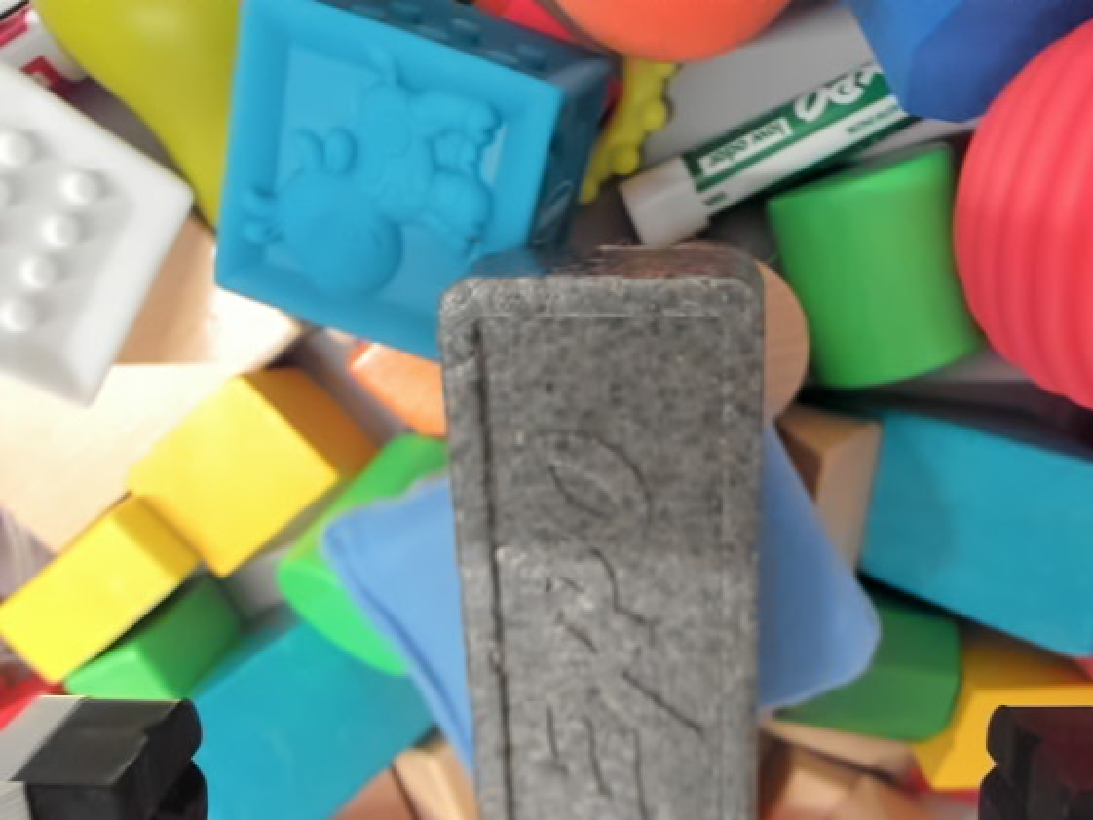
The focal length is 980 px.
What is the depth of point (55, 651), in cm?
23.9
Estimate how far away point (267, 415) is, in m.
0.232
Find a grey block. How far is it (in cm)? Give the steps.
Pixel: (604, 374)
Opposite edges: (464, 591), (756, 591)
Size in the image = 756 - 464 = 292 px
Physical size ≈ 4.9 cm
Distance from the camera = focal length · physical size / size in the image = 980 · 4.9 / 292 = 16.4 cm
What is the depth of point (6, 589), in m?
0.270
